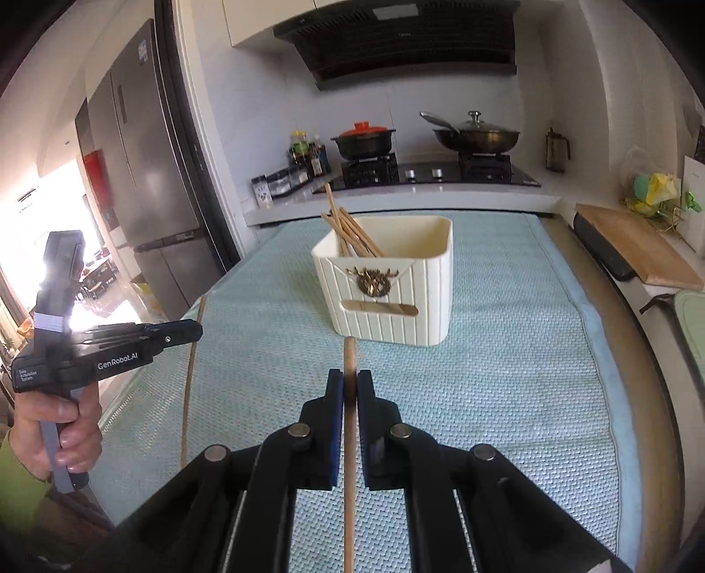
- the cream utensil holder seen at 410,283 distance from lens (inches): 10.9
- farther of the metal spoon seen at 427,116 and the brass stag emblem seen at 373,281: metal spoon
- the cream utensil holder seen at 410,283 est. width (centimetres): 15.4
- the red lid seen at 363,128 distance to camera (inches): 32.8
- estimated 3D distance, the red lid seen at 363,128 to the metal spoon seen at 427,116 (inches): 14.0
